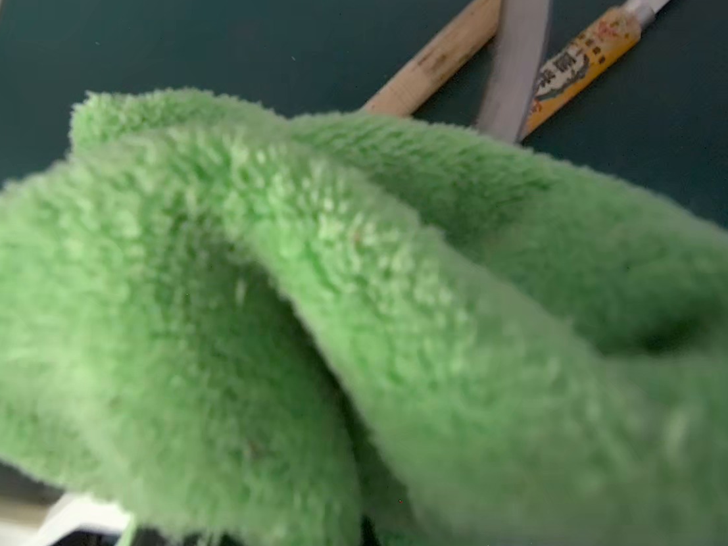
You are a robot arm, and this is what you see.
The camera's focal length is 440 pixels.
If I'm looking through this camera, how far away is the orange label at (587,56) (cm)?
24.0cm, roughly.

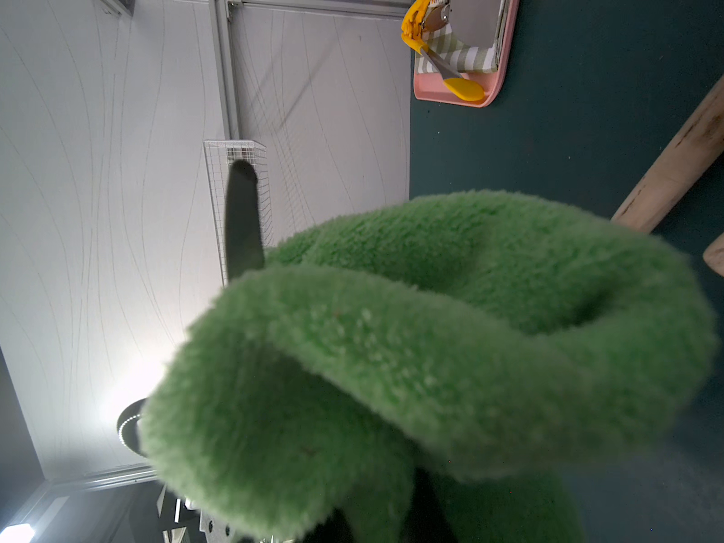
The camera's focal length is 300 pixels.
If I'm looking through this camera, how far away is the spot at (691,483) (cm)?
19.9cm, roughly.

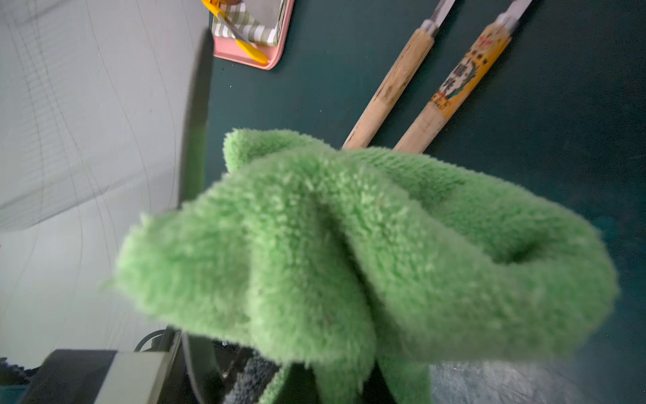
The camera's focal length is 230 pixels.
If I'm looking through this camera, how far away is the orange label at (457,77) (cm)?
18.2cm, roughly.

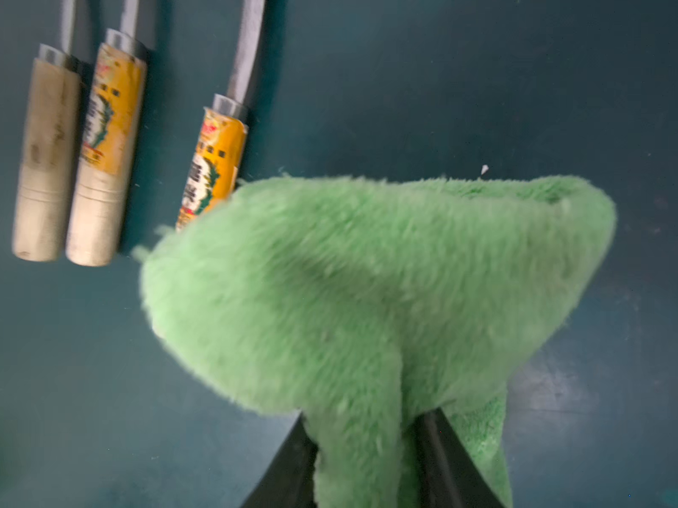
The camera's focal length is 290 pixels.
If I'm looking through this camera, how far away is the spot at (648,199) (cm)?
10.7cm, roughly.

